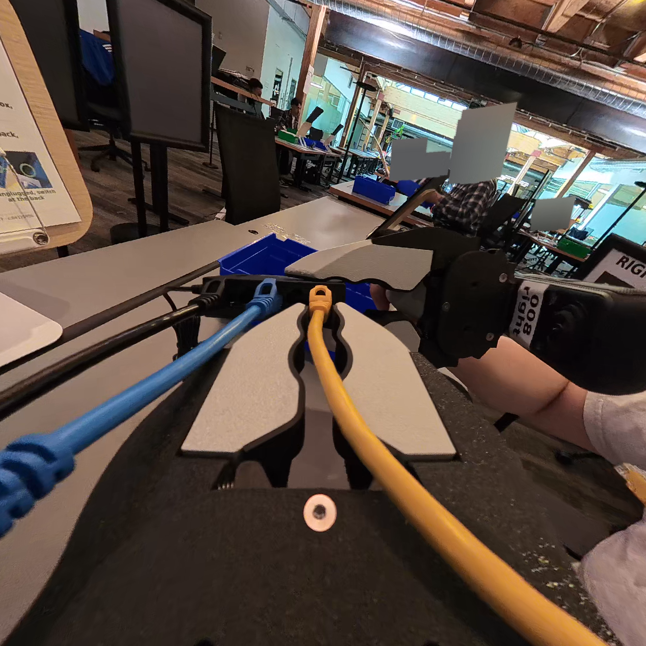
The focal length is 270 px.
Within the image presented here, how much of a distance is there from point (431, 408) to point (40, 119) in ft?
1.412

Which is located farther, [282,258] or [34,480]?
[282,258]

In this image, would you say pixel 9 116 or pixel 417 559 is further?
pixel 9 116

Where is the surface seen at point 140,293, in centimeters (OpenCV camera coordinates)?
(-30.8, -4.9, 45.6)

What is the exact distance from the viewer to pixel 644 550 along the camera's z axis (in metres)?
0.241

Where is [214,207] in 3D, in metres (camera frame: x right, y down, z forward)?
(-1.189, -1.267, 2.971)

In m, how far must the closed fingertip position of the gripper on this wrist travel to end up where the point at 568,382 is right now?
0.374

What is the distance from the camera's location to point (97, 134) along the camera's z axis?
12.212ft

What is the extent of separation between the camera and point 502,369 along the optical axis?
326mm

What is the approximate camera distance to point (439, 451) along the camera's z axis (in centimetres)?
6.4

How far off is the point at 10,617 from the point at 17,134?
0.384 meters

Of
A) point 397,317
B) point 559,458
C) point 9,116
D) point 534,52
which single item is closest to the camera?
point 397,317

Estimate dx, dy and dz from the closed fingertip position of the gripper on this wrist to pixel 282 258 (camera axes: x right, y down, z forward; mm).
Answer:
(-91, -135, 462)

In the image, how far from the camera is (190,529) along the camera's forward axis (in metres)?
0.047

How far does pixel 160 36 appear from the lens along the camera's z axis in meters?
0.647

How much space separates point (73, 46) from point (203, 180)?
11.004 feet

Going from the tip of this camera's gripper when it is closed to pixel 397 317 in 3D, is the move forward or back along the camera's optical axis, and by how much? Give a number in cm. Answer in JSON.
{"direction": "forward", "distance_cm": 3.3}

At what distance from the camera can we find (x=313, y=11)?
4800 mm

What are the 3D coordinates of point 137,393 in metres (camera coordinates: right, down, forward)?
(-0.044, 0.017, 0.064)

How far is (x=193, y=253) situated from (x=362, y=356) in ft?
2.088

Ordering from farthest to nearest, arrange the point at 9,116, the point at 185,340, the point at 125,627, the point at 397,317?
the point at 9,116
the point at 397,317
the point at 185,340
the point at 125,627

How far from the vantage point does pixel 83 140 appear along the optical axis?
3.307 m

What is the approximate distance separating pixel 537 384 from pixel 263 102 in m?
3.176

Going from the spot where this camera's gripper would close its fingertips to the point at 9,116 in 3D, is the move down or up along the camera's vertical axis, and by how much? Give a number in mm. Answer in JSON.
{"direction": "up", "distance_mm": 181}

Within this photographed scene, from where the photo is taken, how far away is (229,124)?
3.481ft

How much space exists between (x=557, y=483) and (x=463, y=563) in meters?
1.913
